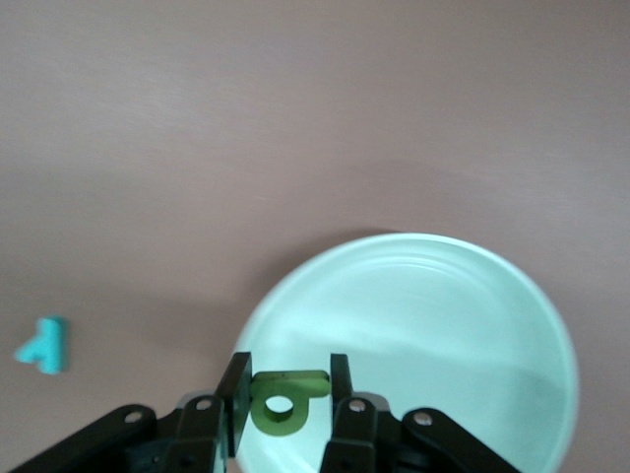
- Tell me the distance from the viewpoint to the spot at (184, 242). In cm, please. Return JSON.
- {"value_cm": 22.9}
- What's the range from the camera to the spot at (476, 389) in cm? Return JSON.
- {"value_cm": 23.7}
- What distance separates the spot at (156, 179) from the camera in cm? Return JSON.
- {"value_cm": 22.4}
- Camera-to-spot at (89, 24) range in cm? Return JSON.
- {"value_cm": 21.3}
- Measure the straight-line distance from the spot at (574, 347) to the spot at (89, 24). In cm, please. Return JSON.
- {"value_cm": 35.0}
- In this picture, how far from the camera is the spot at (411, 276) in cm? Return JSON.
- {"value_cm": 22.6}
